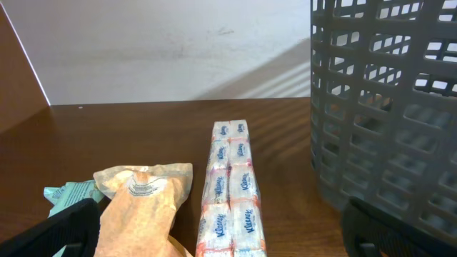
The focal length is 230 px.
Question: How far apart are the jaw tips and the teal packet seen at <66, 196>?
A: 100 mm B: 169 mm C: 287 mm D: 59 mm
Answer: C

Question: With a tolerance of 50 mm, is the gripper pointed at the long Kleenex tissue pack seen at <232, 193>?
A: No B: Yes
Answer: A

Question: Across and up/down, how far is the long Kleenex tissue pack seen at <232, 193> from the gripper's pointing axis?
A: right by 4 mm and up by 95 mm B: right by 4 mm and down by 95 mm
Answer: B

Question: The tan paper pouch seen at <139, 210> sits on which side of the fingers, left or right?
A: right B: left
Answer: B

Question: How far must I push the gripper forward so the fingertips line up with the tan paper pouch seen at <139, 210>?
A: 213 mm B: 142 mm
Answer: B

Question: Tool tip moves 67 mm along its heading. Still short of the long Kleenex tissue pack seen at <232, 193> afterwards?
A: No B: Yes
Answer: B

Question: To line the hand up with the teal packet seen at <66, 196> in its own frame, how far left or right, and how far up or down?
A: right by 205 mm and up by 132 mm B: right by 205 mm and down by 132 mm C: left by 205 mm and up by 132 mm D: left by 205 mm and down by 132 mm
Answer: D

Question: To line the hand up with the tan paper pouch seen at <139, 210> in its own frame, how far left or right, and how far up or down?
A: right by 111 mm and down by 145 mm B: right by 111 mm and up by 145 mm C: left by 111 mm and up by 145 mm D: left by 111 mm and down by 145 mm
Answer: D

